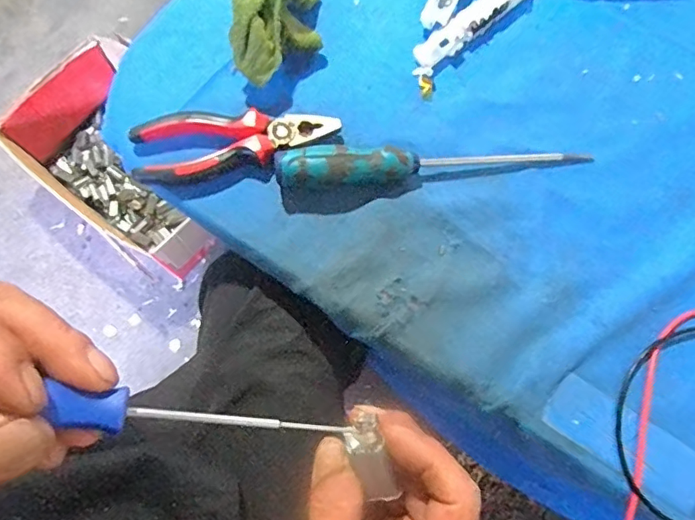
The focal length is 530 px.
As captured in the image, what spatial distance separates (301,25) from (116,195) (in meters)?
0.750

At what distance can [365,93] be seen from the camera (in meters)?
0.441

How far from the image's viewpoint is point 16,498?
1.159ft

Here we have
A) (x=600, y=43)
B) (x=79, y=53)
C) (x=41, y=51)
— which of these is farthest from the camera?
(x=41, y=51)

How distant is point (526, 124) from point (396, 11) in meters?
0.152

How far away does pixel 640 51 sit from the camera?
0.457 m

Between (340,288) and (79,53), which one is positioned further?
(79,53)

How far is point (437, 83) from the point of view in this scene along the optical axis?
44.1cm

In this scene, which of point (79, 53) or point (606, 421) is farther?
point (79, 53)

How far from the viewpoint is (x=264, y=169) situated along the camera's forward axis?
0.407 meters

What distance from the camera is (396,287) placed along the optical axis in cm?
39.0

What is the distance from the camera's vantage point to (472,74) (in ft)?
1.468

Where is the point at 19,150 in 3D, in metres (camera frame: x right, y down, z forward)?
(-0.605, -0.203, 0.975)

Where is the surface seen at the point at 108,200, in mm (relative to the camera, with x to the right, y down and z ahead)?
(-472, -117, 1042)

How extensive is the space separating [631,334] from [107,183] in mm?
968

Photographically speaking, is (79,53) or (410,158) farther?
(79,53)

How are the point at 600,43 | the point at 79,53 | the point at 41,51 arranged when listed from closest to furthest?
the point at 600,43
the point at 79,53
the point at 41,51

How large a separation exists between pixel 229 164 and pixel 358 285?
13.6cm

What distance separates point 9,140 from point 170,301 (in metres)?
0.402

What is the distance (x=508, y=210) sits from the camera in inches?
16.23

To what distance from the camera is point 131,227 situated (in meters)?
1.050

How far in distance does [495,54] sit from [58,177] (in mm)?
903

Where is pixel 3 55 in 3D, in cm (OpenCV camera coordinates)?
(-78.1, -46.6, 120.0)
